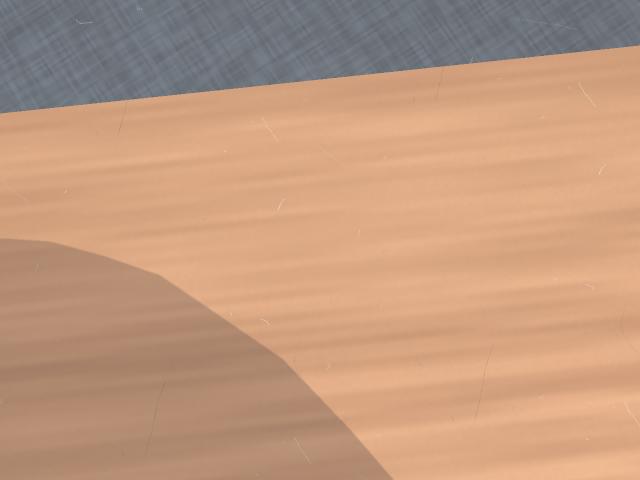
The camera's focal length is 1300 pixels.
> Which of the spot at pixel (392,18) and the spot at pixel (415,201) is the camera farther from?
the spot at pixel (392,18)
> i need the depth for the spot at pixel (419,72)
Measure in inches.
about 8.6 inches
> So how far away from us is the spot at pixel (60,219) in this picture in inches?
about 8.5 inches
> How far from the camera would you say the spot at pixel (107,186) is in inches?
about 8.5 inches
